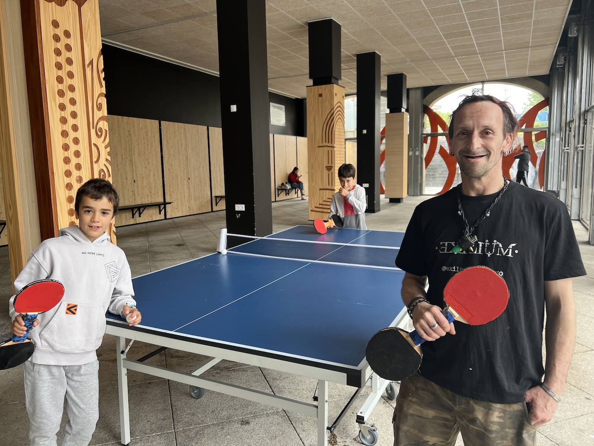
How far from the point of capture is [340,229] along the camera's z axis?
4.61 metres

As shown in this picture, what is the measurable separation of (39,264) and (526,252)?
1.81m

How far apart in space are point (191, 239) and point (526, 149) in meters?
12.2

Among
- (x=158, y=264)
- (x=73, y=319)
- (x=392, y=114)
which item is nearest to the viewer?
(x=73, y=319)

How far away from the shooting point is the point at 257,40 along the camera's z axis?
252 inches

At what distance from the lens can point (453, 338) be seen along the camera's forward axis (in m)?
1.28

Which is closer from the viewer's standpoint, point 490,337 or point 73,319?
point 490,337

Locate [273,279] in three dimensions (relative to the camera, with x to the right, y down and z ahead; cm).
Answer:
(-15, 36, 267)

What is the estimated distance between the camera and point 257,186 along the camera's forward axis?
21.5 feet

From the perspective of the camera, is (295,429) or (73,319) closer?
(73,319)

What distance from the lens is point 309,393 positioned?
282 centimetres

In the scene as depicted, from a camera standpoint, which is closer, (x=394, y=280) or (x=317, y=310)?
(x=317, y=310)

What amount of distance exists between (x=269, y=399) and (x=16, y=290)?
1214 mm

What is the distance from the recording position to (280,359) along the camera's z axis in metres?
1.54

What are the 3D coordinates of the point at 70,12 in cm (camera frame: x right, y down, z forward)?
(-179, -166, 333)

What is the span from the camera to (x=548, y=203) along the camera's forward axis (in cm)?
120

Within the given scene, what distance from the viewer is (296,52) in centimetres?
1150

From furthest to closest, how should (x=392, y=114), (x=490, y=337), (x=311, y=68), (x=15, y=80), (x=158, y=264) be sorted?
(x=392, y=114) > (x=311, y=68) > (x=158, y=264) > (x=15, y=80) > (x=490, y=337)

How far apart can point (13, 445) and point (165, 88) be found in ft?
35.9

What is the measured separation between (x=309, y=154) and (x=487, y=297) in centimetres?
945

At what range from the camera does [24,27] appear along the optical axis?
126 inches

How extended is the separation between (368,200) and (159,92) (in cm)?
657

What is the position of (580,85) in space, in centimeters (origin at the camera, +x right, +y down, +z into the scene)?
(623, -302, 926)
